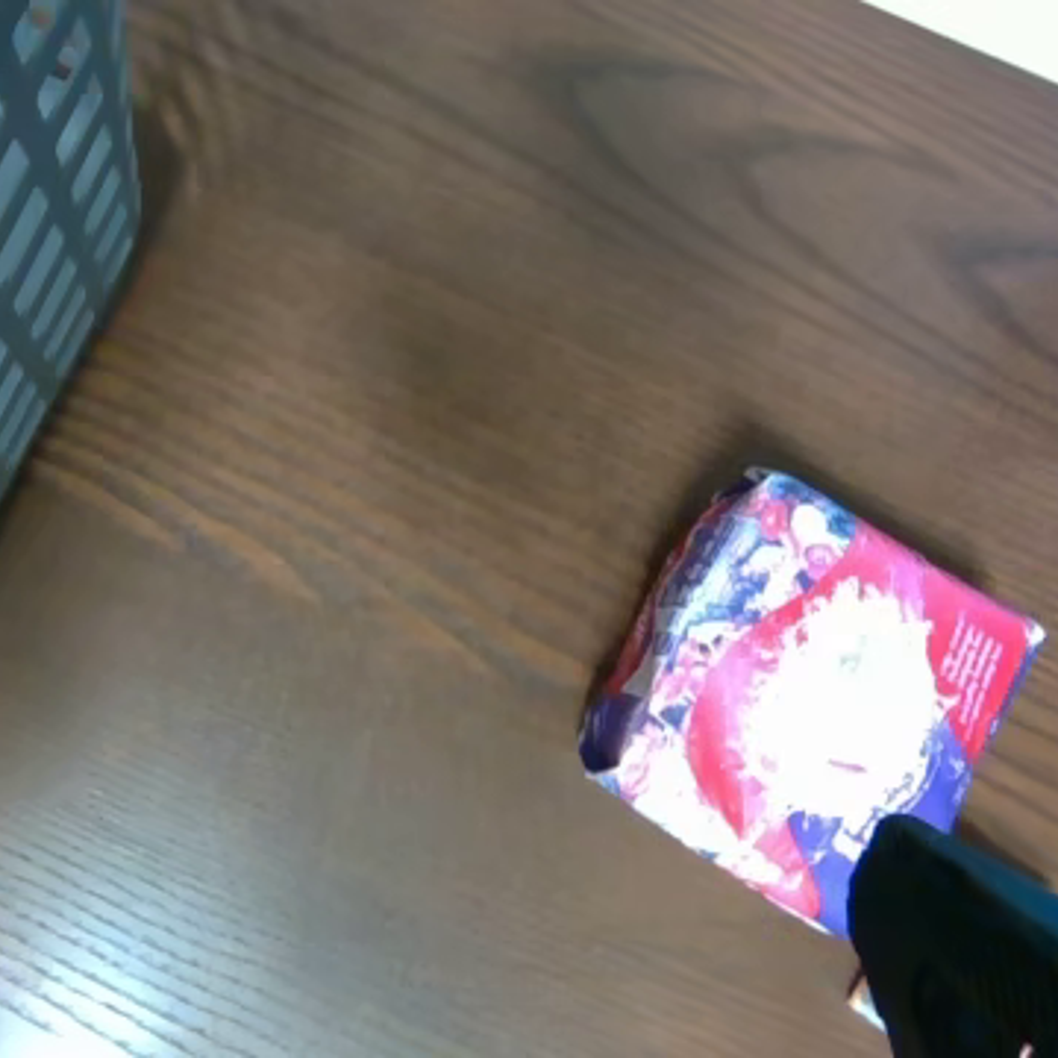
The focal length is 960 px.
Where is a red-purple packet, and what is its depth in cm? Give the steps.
Position in the image: (806, 695)
Opposite edges: (711, 857), (898, 545)
Size in the image = sqrt((898 - 711)**2 + (857 - 545)**2) = 364 px
True size ~ 13.0 cm
Distance from the camera = focal length * true size / size in the image = 960 * 13.0 / 364 = 34.3 cm
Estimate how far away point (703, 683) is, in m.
0.325
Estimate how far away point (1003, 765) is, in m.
0.389
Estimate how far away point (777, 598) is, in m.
0.330
